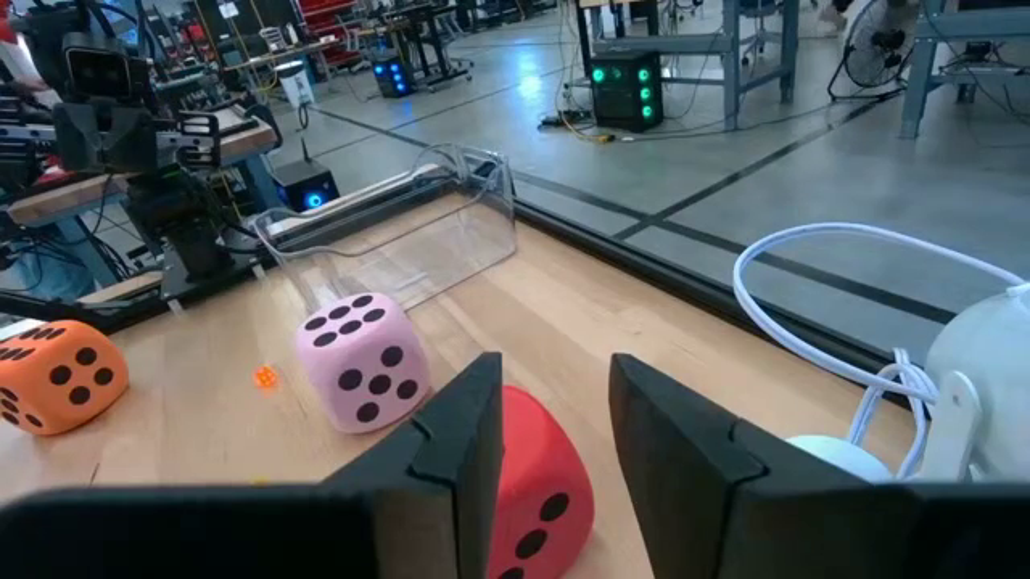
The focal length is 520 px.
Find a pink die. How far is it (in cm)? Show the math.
Pixel: (359, 351)
Opposite edges: (314, 386), (415, 336)
Span in the image = √((415 − 314)² + (386 − 336)²) = 113 px
Actual span ≈ 7.8 cm
Depth = focal length × actual span / span in the image = 520 × 7.8 / 113 = 35.9 cm
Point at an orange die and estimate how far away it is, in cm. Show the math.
Pixel: (61, 362)
Opposite edges: (64, 320), (64, 430)
Span in the image = 430 − 320 = 110 px
Actual span ≈ 10.1 cm
Depth = focal length × actual span / span in the image = 520 × 10.1 / 110 = 47.7 cm
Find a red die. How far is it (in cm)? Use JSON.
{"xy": [544, 492], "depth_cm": 23.9}
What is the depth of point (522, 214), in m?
0.650
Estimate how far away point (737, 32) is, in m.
2.887
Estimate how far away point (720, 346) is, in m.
0.393
